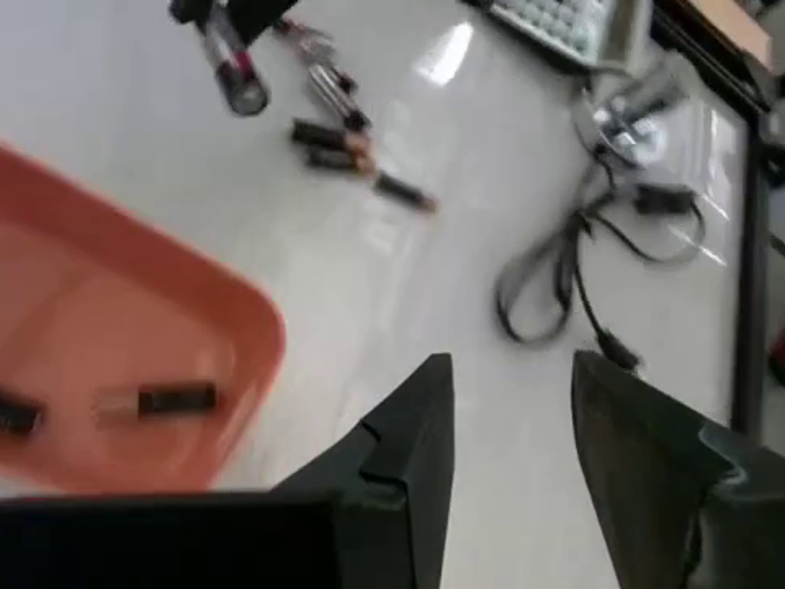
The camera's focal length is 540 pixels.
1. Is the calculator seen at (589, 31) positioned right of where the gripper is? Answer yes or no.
yes
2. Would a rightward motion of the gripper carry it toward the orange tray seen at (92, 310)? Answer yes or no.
no
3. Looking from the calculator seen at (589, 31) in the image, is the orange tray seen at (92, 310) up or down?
down
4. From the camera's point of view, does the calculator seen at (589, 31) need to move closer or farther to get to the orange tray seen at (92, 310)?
closer
